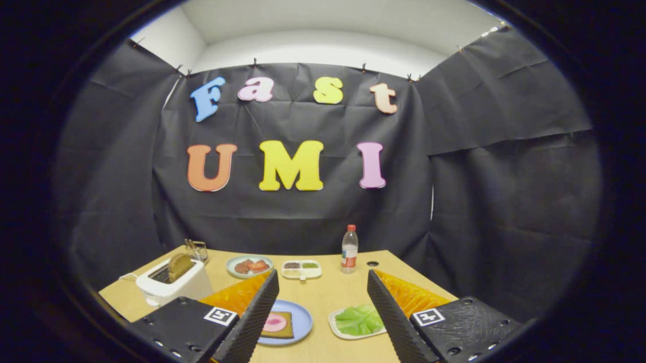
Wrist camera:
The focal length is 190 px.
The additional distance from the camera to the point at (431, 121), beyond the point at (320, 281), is 41 centimetres.
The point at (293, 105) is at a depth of 104 centimetres.
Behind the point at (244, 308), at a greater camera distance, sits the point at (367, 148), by 100 centimetres.
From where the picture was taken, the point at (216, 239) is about 88 centimetres away.
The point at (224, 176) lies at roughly 95 centimetres from the camera.
